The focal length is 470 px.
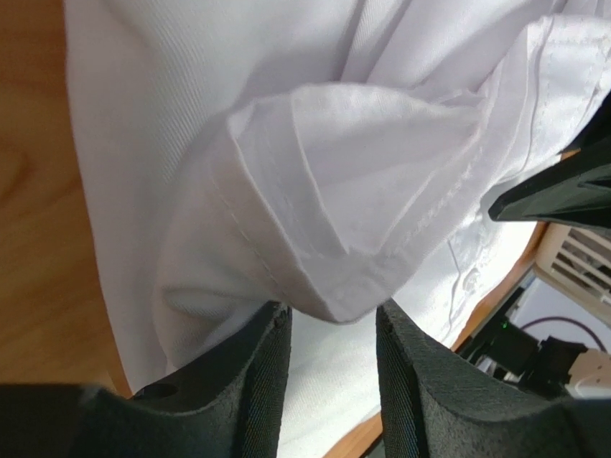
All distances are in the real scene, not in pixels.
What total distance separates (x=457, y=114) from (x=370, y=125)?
0.127ft

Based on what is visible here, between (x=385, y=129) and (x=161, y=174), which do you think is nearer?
(x=161, y=174)

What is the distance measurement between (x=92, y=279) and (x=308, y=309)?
0.188ft

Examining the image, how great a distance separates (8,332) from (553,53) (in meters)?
0.171

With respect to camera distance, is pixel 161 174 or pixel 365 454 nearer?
pixel 161 174

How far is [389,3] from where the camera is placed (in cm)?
11.2

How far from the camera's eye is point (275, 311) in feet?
0.391

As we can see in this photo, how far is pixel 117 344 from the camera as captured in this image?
0.107m

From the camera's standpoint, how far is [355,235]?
0.422ft

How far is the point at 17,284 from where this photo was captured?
84 millimetres

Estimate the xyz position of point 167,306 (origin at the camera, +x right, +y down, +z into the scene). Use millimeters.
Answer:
(-31, 18, 108)

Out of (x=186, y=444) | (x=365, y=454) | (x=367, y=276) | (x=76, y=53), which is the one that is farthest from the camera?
(x=365, y=454)

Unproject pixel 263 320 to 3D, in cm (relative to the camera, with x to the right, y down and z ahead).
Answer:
(-1.0, 2.2, 11.3)

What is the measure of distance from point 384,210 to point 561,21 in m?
0.087

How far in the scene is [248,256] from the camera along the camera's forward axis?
11.6 centimetres

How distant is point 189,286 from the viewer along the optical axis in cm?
10.8

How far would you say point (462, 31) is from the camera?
0.434 feet

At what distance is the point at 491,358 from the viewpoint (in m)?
0.639

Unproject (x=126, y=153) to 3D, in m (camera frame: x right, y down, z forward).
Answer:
(-0.031, -0.013, 0.085)

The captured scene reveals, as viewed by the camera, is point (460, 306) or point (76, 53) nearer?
point (76, 53)

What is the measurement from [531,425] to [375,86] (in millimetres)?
96

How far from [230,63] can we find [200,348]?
7.0cm

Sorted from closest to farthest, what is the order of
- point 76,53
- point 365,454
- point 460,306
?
point 76,53 → point 460,306 → point 365,454
